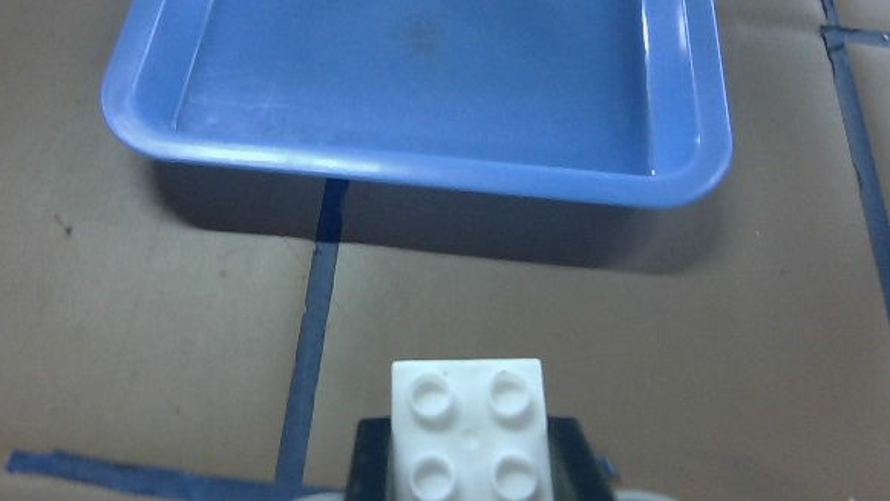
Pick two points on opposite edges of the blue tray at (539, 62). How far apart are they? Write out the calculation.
True span ≈ 26.8 cm
Opposite edges: (126, 22), (714, 22)
Apparent span = 714 - 126 = 588 px
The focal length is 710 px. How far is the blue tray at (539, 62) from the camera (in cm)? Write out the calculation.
Distance = focal length * true span / apparent span = 710 * 26.8 / 588 = 32.4 cm
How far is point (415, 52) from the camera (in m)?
0.352
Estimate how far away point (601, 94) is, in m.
0.343
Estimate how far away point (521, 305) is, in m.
0.289
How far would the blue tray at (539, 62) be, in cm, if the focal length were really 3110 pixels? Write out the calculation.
Distance = focal length * true span / apparent span = 3110 * 26.8 / 588 = 141.7 cm
